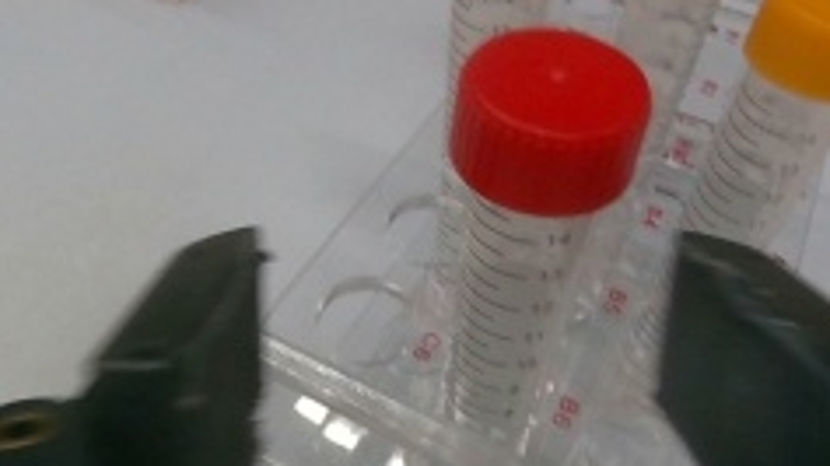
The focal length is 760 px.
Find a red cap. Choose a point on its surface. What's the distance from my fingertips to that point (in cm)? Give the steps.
Where the fingertips would meet: at (447, 303), depth ≈ 11.2 cm
Red cap: at (555, 96), depth ≈ 7.8 cm
Forward = object depth - fingertip depth = 7.8 - 11.2 = -3.4 cm
Right of the fingertips ≈ 0.8 cm
Down from the fingertips ≈ -2.4 cm
Total distance = √(forward² + right² + down²) = √((-3.4)² + 0.8² + (-2.4)²) = 4.2 cm
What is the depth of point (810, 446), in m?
0.07
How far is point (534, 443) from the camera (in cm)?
11.8
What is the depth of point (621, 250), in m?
0.14
